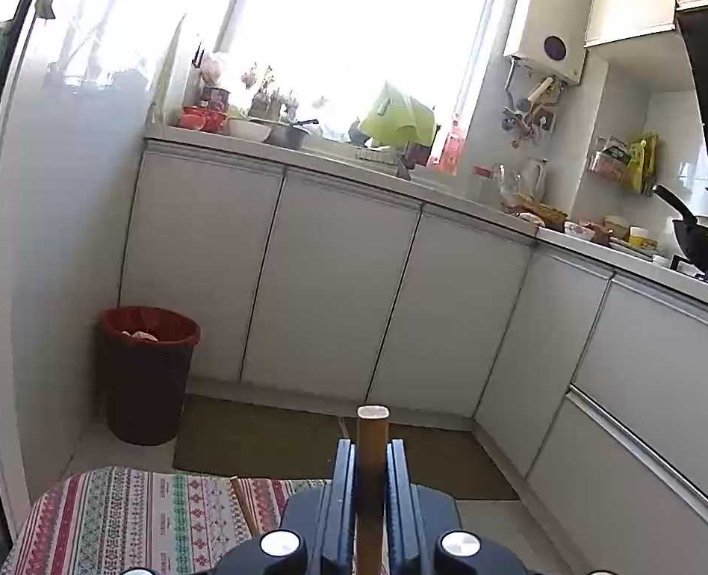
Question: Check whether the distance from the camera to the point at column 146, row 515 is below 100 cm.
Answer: Yep.

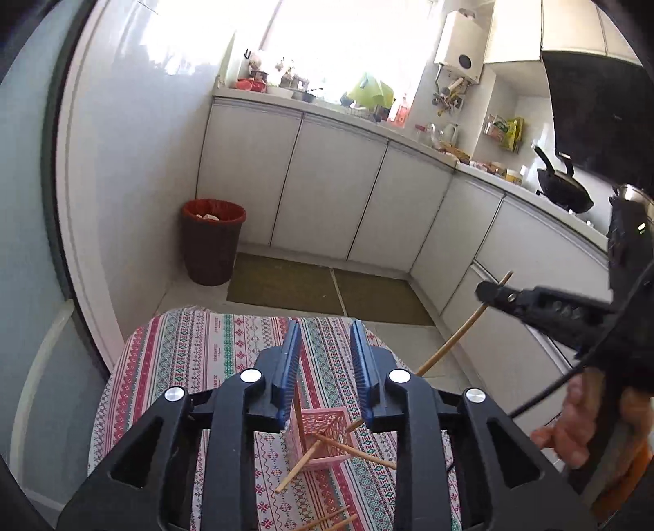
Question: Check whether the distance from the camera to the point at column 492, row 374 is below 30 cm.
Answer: Nope.

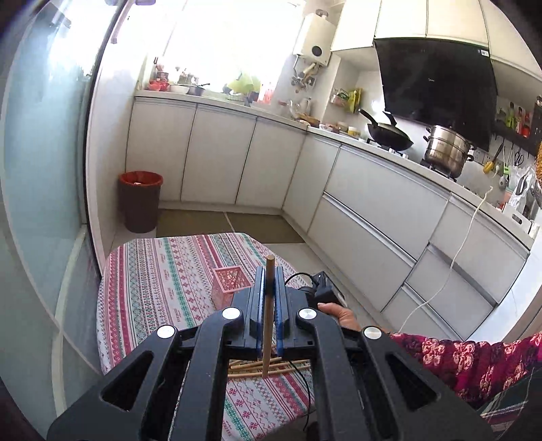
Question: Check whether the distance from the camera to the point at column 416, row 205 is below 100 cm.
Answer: Yep.

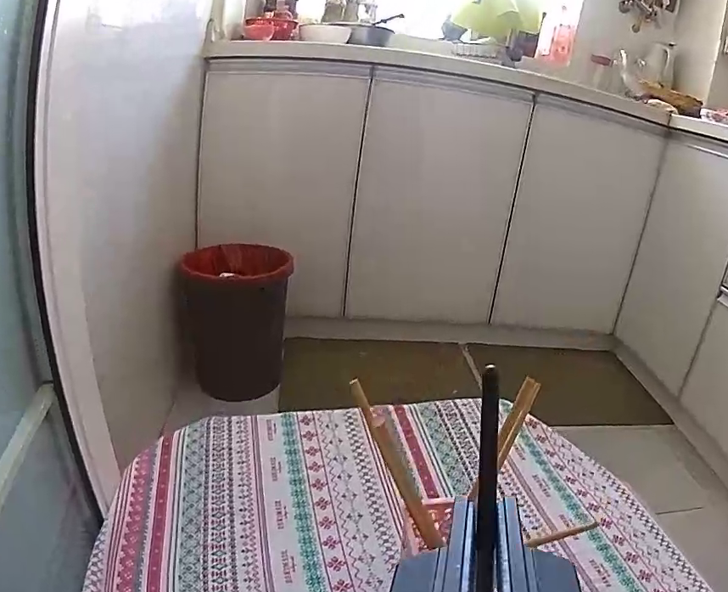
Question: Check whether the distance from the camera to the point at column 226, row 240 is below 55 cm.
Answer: Nope.

